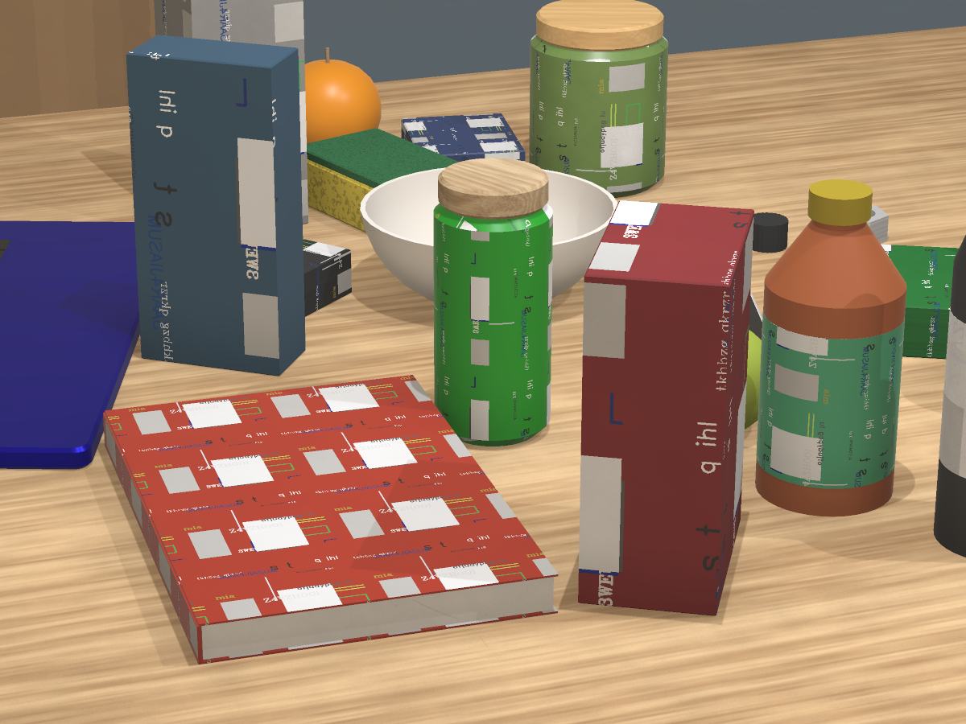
Seen from the camera, of the spot at (x=604, y=78) and the bottle seen at (x=831, y=362) the further one is the spot at (x=604, y=78).
The jar seen at (x=600, y=92) is at a depth of 5.6 feet.
Measured from the camera, the box seen at (x=217, y=203) is 4.7 feet away.
The distance from the camera to the spot at (x=760, y=127) exceeds that to the spot at (x=76, y=441) by 1.7 feet.
The jar seen at (x=600, y=92) and the box seen at (x=217, y=203) sit about 1.2 feet from each other.
The camera sees the spot at (x=320, y=55) at a depth of 16.9 feet.
The estimated depth of the spot at (x=887, y=195) from the camera is 5.7 feet.
Looking at the spot at (x=53, y=693) and the spot at (x=592, y=127), the one further back is the spot at (x=592, y=127).
